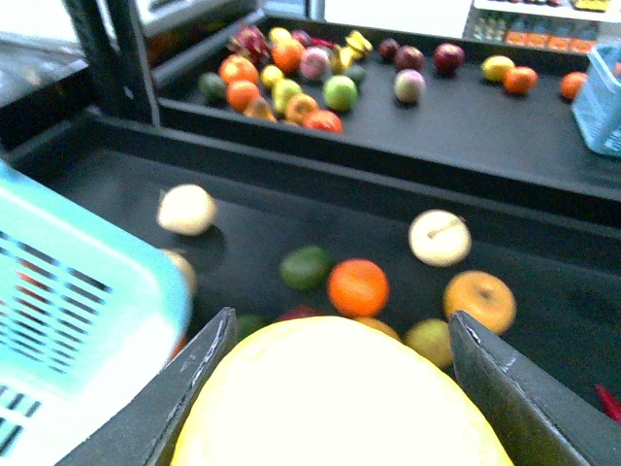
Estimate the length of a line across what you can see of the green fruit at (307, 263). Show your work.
Actual size: about 7.3 cm
Edges: (294, 288), (317, 246)
Size in pixels = sqrt((317 - 294)^2 + (288 - 246)^2) = 48 px
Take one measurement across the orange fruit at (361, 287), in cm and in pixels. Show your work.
Actual size: about 8.1 cm
Edges: (328, 287), (388, 287)
Size in pixels = 388 - 328 = 60 px
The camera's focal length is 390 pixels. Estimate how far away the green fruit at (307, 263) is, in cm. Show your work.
Depth = focal length * actual size / size in pixels = 390 * 7.3 / 48 = 59.3 cm
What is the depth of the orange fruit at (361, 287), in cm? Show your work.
Depth = focal length * actual size / size in pixels = 390 * 8.1 / 60 = 52.6 cm
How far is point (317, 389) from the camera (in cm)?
6.4
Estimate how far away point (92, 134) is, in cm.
79.8
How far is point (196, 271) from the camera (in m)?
0.59
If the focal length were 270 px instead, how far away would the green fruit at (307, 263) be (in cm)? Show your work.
Depth = focal length * actual size / size in pixels = 270 * 7.3 / 48 = 41.1 cm
